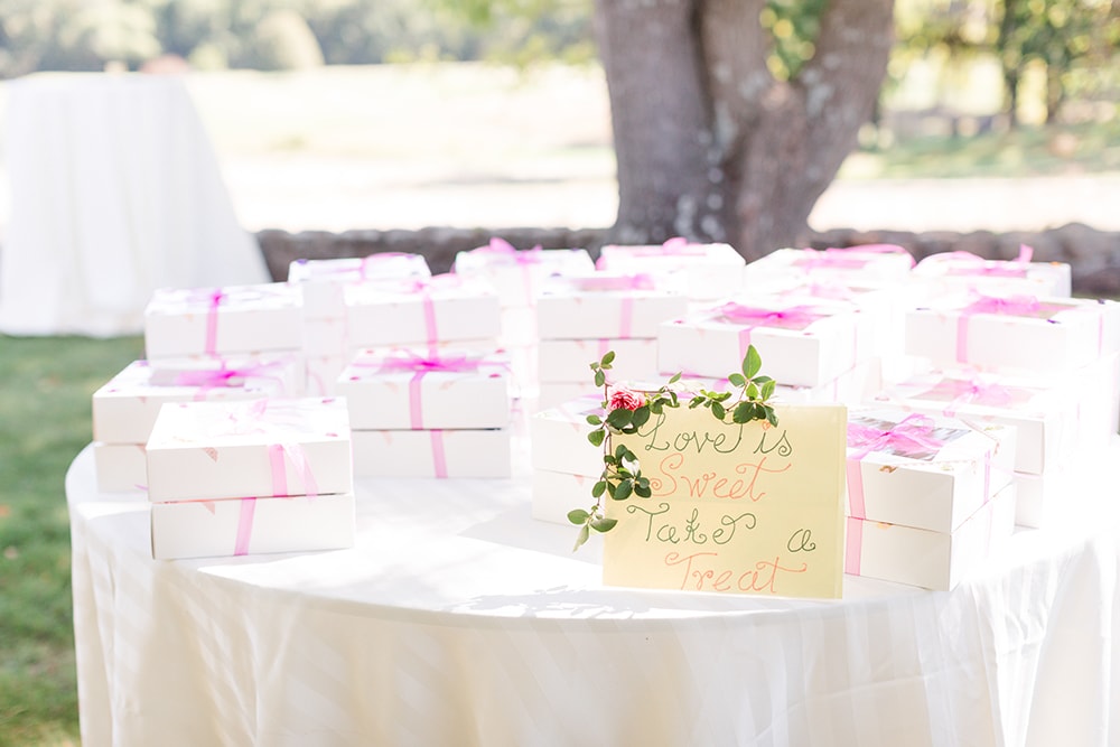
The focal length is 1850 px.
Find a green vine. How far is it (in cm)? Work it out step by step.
Pixel: (640, 414)
Opposite edges: (568, 513), (761, 361)
Span in pixels = √((761 - 568)² + (513 - 361)²) = 246 px
Real span ≈ 20.5 cm
Distance from the camera = focal length · real span / span in pixels = 1850 · 20.5 / 246 = 154.2 cm
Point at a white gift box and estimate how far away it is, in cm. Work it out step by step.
Pixel: (774, 338)
Opposite edges: (658, 343), (870, 338)
Span in pixels = √((870 - 658)² + (343 - 338)²) = 212 px
Real span ≈ 20.9 cm
Distance from the camera = focal length · real span / span in pixels = 1850 · 20.9 / 212 = 182.4 cm
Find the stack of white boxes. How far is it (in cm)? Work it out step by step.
Pixel: (174, 385)
Opposite edges: (93, 441), (297, 356)
Span in pixels = √((297 - 93)² + (441 - 356)²) = 221 px
Real span ≈ 21.8 cm
Distance from the camera = focal length · real span / span in pixels = 1850 · 21.8 / 221 = 182.5 cm
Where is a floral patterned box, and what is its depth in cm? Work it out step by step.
Pixel: (250, 449)
Opposite edges: (147, 454), (348, 445)
Span in pixels = √((348 - 147)² + (454 - 445)²) = 201 px
Real span ≈ 17.6 cm
Distance from the camera = focal length · real span / span in pixels = 1850 · 17.6 / 201 = 162.0 cm
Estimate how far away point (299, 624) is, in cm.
154.8
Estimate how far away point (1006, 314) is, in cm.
186.5
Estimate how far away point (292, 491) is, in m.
1.62
